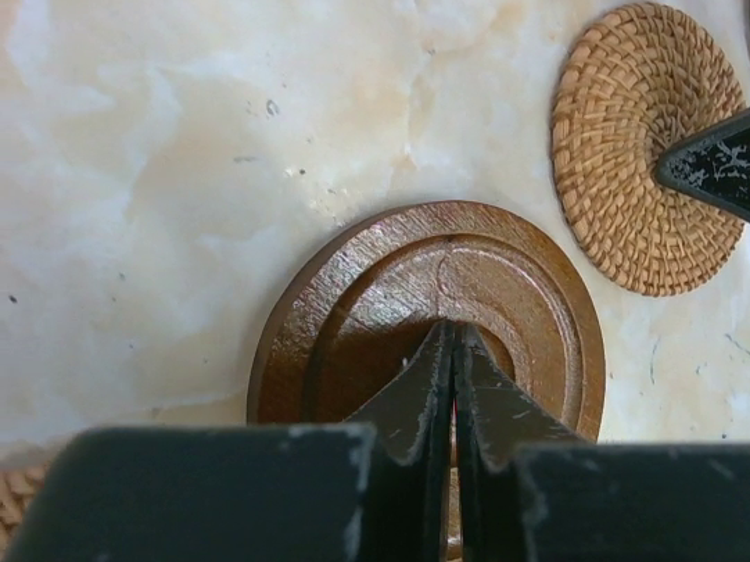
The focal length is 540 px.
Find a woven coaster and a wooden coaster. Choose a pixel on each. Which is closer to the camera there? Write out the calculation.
Woven coaster: at (648, 79), depth ≈ 19.2 cm
Wooden coaster: at (355, 314), depth ≈ 13.6 cm
Depths: 13.6 < 19.2
Closer to the camera: wooden coaster
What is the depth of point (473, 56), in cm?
16.1
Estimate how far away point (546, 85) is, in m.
0.175
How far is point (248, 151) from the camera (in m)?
0.130
